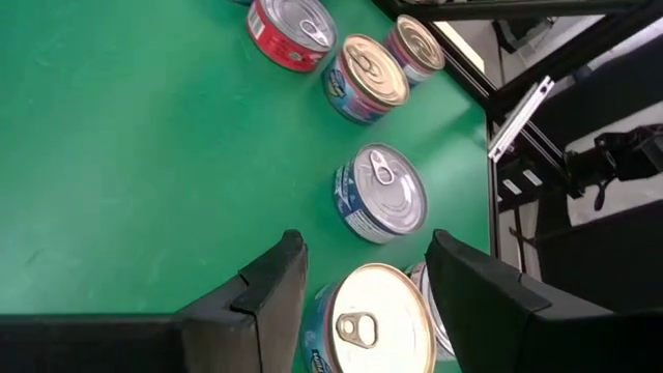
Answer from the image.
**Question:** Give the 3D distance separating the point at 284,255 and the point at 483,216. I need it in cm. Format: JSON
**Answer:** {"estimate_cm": 41.0}

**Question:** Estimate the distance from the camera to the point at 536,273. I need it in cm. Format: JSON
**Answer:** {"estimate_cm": 209.8}

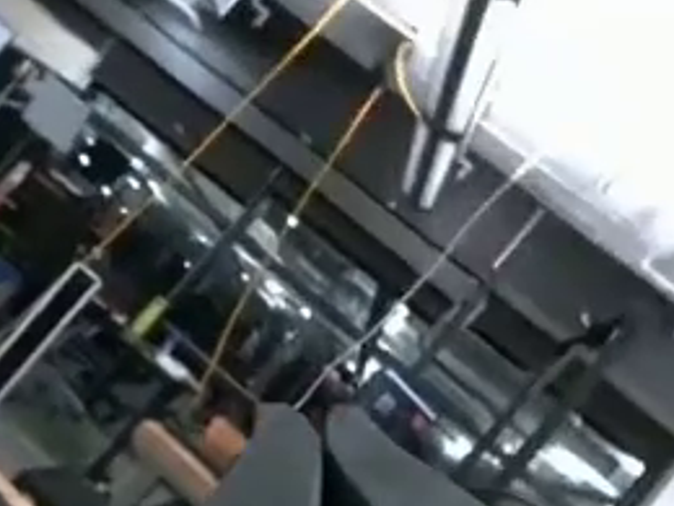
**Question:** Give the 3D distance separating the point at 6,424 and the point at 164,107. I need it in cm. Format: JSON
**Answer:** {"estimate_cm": 199.0}

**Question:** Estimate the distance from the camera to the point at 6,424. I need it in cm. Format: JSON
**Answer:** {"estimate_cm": 398.5}

